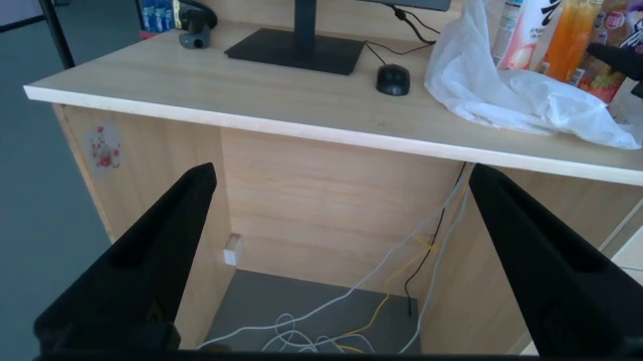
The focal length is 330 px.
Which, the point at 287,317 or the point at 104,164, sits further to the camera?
the point at 287,317

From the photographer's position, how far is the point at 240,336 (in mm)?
1186

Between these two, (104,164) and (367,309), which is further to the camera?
(367,309)

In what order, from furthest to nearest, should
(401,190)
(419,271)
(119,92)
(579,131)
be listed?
(419,271)
(401,190)
(119,92)
(579,131)

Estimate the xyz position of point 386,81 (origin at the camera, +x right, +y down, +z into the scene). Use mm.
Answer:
(96, -167, 509)

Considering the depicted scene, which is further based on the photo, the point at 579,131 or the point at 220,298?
the point at 220,298

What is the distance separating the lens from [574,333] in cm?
7.9

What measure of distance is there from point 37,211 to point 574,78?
200.7cm

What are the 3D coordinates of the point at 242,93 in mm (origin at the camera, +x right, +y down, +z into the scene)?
(-113, -134, 461)

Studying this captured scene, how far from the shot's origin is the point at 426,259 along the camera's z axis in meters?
1.178

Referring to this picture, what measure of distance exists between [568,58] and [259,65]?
0.481 m

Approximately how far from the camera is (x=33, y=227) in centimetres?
146.6

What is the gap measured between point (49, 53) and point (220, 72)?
304.1cm

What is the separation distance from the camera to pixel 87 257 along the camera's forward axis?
4.499ft

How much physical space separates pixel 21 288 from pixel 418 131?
159.0 centimetres

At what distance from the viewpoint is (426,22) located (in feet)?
2.458

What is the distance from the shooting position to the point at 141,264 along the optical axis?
0.084 meters

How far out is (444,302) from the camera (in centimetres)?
103.9

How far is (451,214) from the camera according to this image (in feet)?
3.364

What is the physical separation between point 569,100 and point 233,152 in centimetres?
84.7

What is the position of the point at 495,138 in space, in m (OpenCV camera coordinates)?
(0.217, -0.065, 0.418)

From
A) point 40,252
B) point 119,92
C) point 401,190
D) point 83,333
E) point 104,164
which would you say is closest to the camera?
point 83,333

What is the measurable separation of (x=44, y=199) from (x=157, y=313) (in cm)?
198.4
